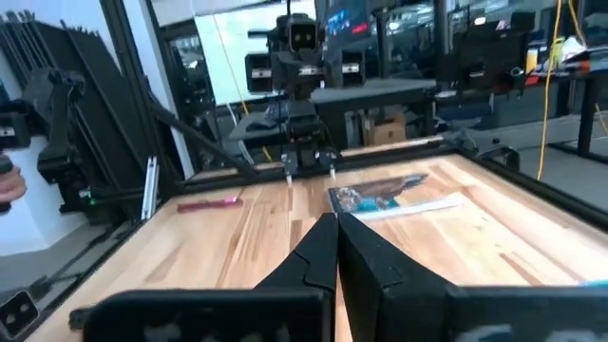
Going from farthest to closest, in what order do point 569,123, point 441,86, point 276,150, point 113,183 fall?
point 569,123, point 113,183, point 441,86, point 276,150

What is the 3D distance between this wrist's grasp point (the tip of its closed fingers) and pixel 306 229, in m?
0.412

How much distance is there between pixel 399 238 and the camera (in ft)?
1.459

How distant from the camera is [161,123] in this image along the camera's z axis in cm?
72.5

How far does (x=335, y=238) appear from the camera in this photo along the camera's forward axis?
0.270 feet

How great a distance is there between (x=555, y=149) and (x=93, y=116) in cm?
409.1

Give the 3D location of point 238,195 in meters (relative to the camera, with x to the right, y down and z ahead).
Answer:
(-0.163, 0.056, 0.708)

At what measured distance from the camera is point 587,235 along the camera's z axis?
387mm

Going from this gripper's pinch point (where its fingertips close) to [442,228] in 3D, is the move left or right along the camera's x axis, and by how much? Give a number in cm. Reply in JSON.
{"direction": "right", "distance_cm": 18.4}

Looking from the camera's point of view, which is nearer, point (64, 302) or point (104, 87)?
point (64, 302)

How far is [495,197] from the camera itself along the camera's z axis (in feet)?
1.694

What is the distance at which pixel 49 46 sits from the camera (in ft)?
7.507

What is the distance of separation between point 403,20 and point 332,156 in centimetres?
320.3

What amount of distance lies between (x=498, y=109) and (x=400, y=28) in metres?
1.398

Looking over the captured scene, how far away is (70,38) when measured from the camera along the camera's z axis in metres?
2.482

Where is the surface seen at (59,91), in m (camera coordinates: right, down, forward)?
(-0.608, -0.191, 0.741)

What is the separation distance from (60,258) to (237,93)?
2007 millimetres

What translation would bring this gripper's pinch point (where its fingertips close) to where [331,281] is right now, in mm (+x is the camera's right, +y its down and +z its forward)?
(-6, 3, -48)

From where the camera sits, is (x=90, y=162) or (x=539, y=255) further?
(x=90, y=162)

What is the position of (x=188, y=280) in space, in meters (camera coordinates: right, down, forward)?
(-0.169, 0.152, 0.426)

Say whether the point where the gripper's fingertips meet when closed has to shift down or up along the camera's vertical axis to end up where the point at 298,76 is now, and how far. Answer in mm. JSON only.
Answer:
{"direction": "up", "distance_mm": 164}

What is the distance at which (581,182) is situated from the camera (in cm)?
218.1

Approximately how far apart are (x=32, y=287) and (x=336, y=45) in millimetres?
1230

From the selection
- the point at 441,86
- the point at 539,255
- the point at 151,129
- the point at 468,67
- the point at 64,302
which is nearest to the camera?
the point at 539,255

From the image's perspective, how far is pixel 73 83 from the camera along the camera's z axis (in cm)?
77.8

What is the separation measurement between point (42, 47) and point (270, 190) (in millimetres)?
2609

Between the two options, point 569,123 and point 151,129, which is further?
point 569,123
